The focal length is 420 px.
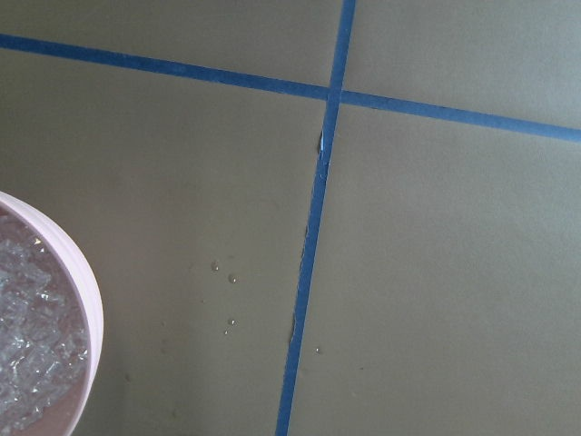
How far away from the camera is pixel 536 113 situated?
1.133 feet

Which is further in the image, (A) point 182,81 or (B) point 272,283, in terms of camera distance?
(B) point 272,283

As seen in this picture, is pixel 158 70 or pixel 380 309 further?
pixel 380 309

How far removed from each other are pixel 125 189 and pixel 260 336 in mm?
159

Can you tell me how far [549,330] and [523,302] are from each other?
0.119ft

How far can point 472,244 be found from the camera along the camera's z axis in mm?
353

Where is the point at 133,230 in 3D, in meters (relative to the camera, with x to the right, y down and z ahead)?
(-0.124, 0.011, 0.329)

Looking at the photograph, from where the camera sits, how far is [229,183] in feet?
1.087

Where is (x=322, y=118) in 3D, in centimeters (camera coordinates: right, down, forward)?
(2.5, -7.7, 33.2)

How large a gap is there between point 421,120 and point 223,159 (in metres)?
0.161

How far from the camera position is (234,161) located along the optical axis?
330 millimetres

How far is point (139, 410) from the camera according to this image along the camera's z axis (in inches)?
13.55

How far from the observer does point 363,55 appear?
32.9cm

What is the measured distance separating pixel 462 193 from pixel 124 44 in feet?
0.952

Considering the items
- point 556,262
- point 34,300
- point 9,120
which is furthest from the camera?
point 556,262

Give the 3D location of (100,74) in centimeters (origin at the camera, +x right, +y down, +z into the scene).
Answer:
(-14.4, -10.7, 31.5)

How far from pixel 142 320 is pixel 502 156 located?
1.057 feet

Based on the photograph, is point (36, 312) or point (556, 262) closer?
point (36, 312)

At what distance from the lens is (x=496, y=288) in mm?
359

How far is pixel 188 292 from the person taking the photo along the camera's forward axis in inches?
13.29

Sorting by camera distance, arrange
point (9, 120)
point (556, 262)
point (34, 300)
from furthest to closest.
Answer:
point (556, 262), point (9, 120), point (34, 300)

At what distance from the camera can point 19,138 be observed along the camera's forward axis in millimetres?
315

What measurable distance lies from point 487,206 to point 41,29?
14.71 inches
